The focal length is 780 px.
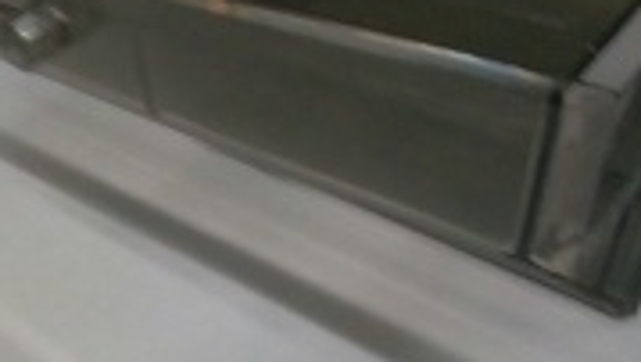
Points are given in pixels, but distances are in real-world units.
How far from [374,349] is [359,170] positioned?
81 millimetres

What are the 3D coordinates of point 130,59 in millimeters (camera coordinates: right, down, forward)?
(-35, -22, 140)

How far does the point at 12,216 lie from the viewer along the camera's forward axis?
0.756 ft

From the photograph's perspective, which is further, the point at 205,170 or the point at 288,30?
the point at 205,170

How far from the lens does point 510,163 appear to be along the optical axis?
107 millimetres

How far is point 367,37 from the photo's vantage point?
10.8 centimetres

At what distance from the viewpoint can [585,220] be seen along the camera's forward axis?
111 mm

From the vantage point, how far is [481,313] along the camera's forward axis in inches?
7.91

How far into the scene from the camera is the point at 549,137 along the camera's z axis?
0.102 meters

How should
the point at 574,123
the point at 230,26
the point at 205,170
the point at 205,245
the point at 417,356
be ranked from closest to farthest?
1. the point at 574,123
2. the point at 230,26
3. the point at 417,356
4. the point at 205,245
5. the point at 205,170

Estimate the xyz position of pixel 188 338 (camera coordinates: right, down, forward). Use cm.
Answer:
(-3.4, 4.0, 19.2)

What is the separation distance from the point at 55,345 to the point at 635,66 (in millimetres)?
144

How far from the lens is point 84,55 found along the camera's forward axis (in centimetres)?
14.8

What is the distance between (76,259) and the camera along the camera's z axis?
215 millimetres

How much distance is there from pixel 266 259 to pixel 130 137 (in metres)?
0.079

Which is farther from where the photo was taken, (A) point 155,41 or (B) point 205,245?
(B) point 205,245

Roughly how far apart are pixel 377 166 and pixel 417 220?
0.034 feet
